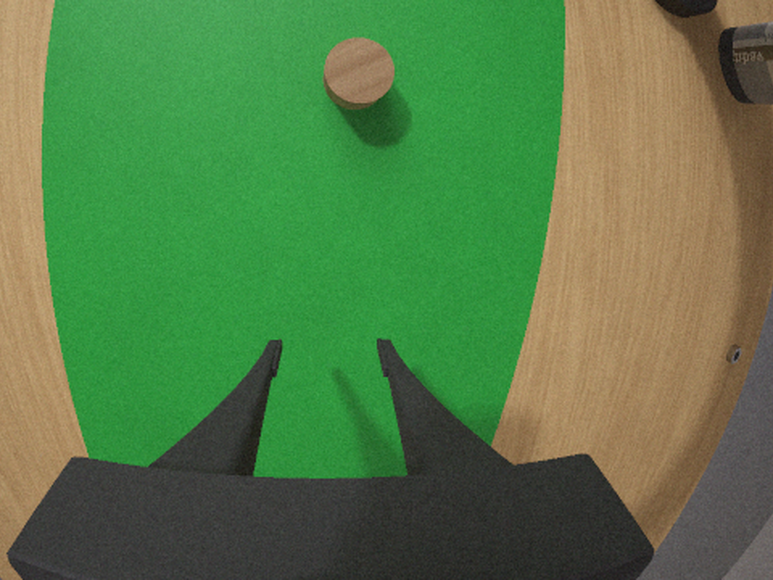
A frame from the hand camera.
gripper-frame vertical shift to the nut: Down: 6.0 centimetres.
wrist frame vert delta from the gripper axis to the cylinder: Up: 11.2 centimetres.
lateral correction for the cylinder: Right.
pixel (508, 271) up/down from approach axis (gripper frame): Up: 1.5 centimetres.
